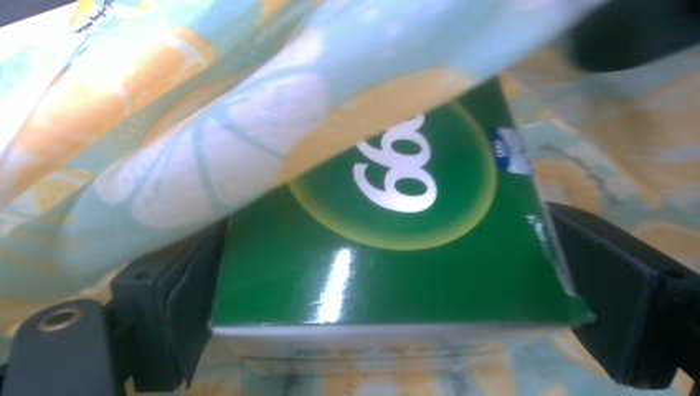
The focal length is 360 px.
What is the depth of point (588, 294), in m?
0.073
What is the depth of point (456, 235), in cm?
6.9
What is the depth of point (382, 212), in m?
0.069
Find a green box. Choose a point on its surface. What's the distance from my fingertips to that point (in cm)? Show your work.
Where the fingertips would meet: at (380, 221), depth ≈ 11.4 cm
Green box: at (395, 266), depth ≈ 6.5 cm
Ahead = object depth - fingertip depth = 6.5 - 11.4 = -4.9 cm
Right of the fingertips ≈ -0.1 cm
Down from the fingertips ≈ 0.5 cm
Total distance = √(ahead² + right² + down²) = √((-4.9)² + (-0.1)² + 0.5²) = 4.9 cm
